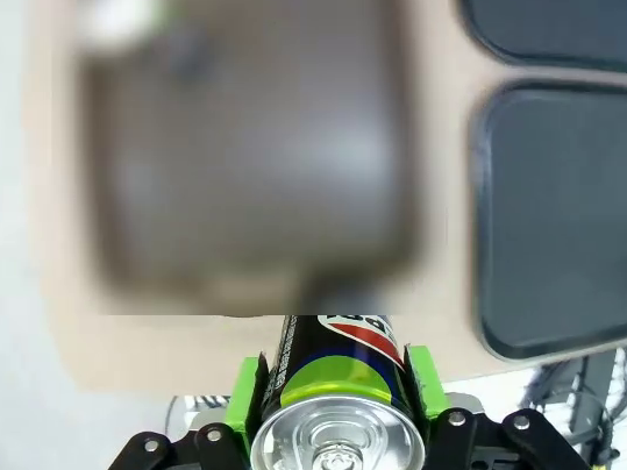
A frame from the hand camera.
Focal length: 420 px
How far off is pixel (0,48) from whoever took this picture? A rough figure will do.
about 0.33 meters
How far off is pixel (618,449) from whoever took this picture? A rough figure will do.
about 0.56 meters
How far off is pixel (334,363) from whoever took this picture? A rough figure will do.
about 0.13 meters
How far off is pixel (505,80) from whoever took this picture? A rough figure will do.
about 0.32 meters
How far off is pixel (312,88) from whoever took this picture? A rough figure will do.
about 0.33 meters
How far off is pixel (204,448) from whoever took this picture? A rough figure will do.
about 0.10 meters
